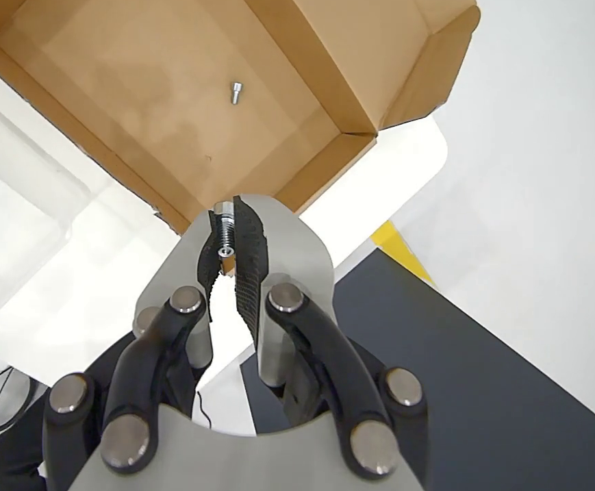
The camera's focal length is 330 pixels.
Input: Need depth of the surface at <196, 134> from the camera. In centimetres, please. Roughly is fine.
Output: Maybe 33 cm.
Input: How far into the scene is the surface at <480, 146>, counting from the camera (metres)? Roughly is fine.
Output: The depth is 1.36 m.
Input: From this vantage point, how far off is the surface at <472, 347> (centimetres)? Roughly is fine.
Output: Somewhere near 91 cm.
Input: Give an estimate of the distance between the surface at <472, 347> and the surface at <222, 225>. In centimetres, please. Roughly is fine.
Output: Best guess: 95 cm.
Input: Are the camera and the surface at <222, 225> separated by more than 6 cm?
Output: Yes.
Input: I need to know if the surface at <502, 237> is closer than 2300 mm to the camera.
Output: Yes.
